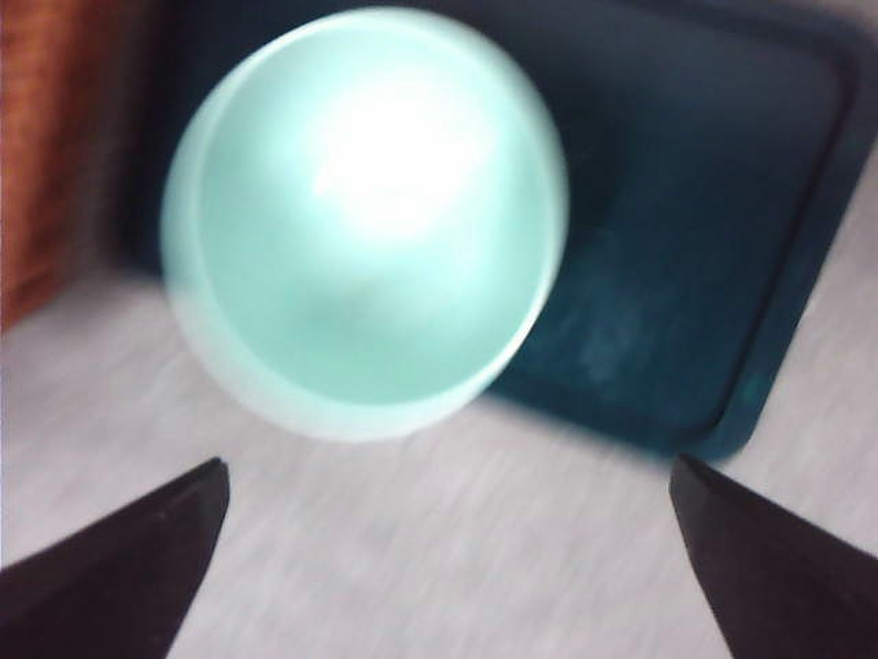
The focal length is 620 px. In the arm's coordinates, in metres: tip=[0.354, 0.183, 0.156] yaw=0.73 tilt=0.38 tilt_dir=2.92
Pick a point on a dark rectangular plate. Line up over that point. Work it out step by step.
Dark rectangular plate: pixel (718, 120)
Spot straight below the gripper: (520, 386)
Gap right in the picture: about 0.067 m
Gap up in the picture: about 0.099 m
Picture right, in the arm's axes = (cos(yaw), sin(yaw)) = (cos(0.73), sin(0.73)) = (0.745, 0.667)
Picture up, in the arm's axes = (-sin(yaw), cos(yaw)) = (-0.667, 0.745)
Move = gap right * picture right + gap up * picture up = 0.067 * (0.745, 0.667) + 0.099 * (-0.667, 0.745) = (-0.016, 0.118) m
Goal = tip + move = (0.354, 0.183) + (-0.016, 0.118) = (0.338, 0.301) m
Length of the move = sqrt((-0.016)^2 + 0.118^2) = 0.119 m
Lined up to begin with (within 0.02 m)? 0.119 >= 0.02, so no
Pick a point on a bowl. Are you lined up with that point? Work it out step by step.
Bowl: pixel (364, 209)
Spot straight below the gripper: (520, 386)
Gap right in the picture: about -0.062 m
Gap up in the picture: about 0.067 m
Picture right, in the arm's axes = (cos(yaw), sin(yaw)) = (cos(0.73), sin(0.73)) = (0.745, 0.667)
Picture up, in the arm's axes = (-sin(yaw), cos(yaw)) = (-0.667, 0.745)
Move = gap right * picture right + gap up * picture up = -0.062 * (0.745, 0.667) + 0.067 * (-0.667, 0.745) = (-0.091, 0.009) m
Goal = tip + move = (0.354, 0.183) + (-0.091, 0.009) = (0.263, 0.192) m
Length of the move = sqrt((-0.091)^2 + 0.009^2) = 0.091 m
Lined up (within 0.02 m)? 0.091 >= 0.02, so no
